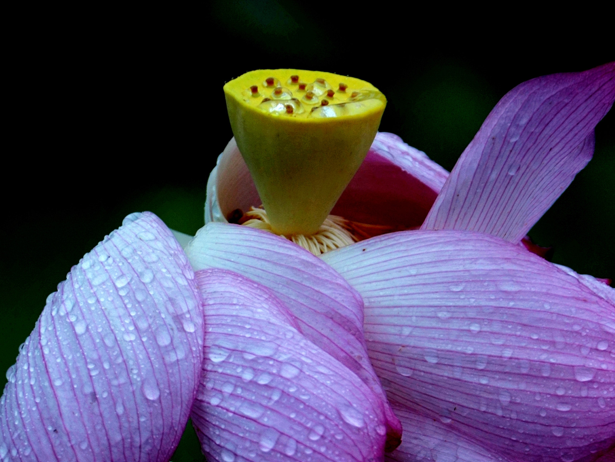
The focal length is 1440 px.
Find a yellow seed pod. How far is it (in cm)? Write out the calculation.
Pixel: (302, 139)
Edges: (295, 232), (306, 72)
Size in pixels = √((306 - 295)² + (232 - 72)²) = 160 px
Physical size ≈ 3.9 cm
Depth = focal length × physical size / size in pixels = 1440 × 3.9 / 160 = 35.1 cm
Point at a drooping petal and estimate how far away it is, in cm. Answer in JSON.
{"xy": [501, 343], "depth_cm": 30.9}
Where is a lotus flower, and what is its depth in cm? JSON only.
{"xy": [399, 403], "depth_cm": 31.7}
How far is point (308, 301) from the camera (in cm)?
31.2
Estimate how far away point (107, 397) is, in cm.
29.0
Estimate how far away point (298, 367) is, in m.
0.291
